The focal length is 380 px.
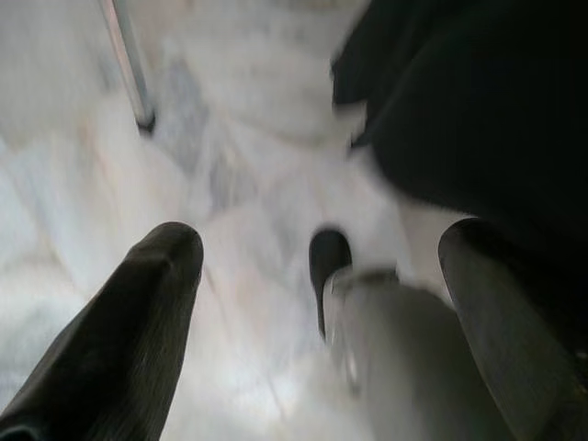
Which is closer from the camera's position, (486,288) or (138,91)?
(486,288)

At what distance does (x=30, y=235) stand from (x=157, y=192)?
0.728ft

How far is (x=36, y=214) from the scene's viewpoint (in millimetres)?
599

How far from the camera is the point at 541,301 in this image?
0.208ft

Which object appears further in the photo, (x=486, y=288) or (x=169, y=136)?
(x=169, y=136)

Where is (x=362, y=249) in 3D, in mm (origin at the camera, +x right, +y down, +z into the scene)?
(101, 45, 596)

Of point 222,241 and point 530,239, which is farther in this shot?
point 222,241

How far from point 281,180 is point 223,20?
26.5cm

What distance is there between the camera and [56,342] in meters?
0.059

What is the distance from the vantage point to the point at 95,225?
1.963 feet

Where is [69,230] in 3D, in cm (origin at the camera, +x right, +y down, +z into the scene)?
(-37.2, 1.4, 59.9)

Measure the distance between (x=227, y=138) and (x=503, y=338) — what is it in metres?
0.560

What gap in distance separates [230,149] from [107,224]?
234mm

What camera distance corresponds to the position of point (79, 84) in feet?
1.907

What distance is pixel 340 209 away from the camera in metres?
0.594

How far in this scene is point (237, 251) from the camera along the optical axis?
597mm

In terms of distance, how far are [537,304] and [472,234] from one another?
25 mm

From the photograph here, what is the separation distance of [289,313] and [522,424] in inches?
21.34

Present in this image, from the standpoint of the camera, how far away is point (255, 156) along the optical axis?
59.1 centimetres

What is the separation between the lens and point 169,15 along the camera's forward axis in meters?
0.574

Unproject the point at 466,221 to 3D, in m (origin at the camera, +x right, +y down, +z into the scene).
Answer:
(0.042, 0.000, 0.092)
